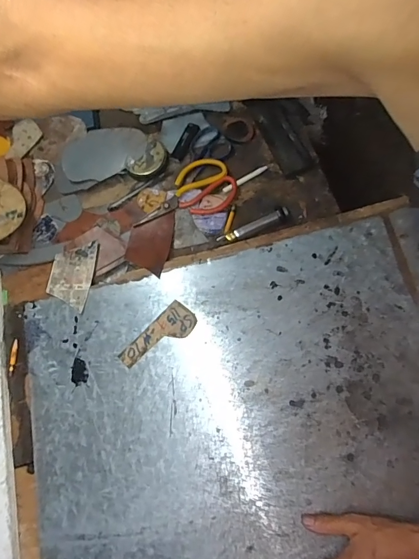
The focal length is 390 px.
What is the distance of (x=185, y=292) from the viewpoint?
59.8 cm

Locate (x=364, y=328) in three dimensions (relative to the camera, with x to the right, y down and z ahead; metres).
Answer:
(0.220, 0.069, 0.551)

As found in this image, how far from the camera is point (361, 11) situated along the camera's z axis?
177 mm

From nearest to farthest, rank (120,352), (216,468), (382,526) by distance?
1. (382,526)
2. (216,468)
3. (120,352)

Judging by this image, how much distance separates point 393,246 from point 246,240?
0.215 metres

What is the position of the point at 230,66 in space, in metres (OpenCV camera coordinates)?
(0.012, -0.117, 0.215)

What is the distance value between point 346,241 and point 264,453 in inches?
12.89

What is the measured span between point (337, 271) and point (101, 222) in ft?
1.313

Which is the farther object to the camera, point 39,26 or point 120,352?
point 120,352

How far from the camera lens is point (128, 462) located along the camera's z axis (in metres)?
0.533

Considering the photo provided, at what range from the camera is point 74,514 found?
517 mm

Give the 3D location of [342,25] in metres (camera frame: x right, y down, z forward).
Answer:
(0.062, -0.118, 0.183)

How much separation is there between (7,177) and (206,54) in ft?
1.927

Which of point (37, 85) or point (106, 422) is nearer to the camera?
point (37, 85)

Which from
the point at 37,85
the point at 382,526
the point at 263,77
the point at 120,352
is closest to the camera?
the point at 263,77

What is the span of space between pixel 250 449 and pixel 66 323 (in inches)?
13.19

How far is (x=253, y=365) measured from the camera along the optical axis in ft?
1.823

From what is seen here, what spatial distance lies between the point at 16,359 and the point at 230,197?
1.423 feet

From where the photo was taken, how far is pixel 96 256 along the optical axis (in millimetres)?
641

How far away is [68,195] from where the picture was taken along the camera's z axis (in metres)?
0.699

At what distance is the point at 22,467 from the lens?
0.551m

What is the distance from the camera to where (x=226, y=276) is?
60.0 cm

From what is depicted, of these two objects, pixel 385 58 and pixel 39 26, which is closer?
pixel 385 58
